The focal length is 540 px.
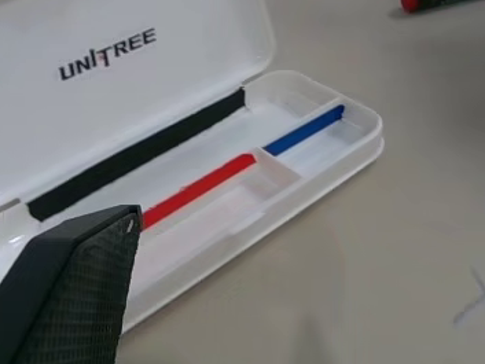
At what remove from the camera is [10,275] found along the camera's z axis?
7.2 centimetres

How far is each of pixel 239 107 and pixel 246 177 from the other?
0.184 feet

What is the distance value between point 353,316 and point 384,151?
9.4 cm

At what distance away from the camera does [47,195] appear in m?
0.254

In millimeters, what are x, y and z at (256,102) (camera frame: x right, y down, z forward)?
(8, -43, 298)

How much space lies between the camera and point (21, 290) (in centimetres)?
6.9

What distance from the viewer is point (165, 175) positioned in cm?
26.7

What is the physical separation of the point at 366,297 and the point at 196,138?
128mm

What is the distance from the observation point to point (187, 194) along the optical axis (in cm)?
25.3

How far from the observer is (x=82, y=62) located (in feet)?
0.820

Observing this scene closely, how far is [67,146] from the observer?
262 millimetres

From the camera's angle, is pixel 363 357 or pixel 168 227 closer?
pixel 363 357

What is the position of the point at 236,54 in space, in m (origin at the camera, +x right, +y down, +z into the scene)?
(-0.003, -0.070, 0.300)

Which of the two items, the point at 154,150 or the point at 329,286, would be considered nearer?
the point at 329,286

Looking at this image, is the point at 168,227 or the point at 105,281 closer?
the point at 105,281

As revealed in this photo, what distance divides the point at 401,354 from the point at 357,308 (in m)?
0.024

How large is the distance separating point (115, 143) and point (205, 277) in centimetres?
9.0

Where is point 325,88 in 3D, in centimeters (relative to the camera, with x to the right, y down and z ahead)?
(4.3, -4.9, 28.2)

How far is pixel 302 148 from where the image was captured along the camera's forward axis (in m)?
0.269

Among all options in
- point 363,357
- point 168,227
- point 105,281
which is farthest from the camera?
point 168,227

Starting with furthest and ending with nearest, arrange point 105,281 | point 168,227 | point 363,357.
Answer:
point 168,227 > point 363,357 > point 105,281

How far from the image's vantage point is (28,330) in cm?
6.3
